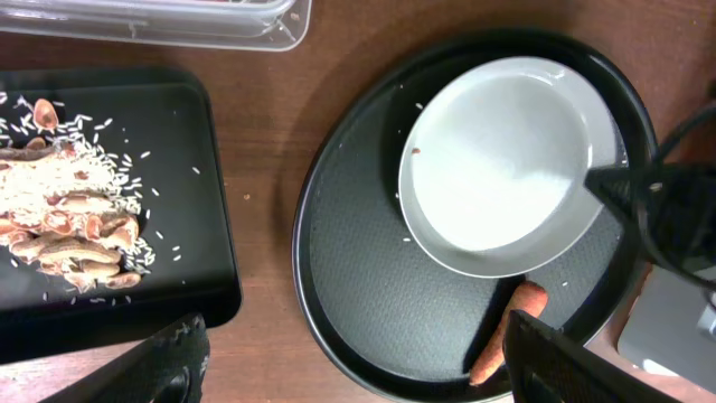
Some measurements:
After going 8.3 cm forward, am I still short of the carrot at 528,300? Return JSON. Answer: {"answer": true}
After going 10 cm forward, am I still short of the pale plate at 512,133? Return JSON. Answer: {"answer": true}
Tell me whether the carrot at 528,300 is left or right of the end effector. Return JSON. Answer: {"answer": "right"}
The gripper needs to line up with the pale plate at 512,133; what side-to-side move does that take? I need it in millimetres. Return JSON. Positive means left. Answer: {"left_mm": -137}
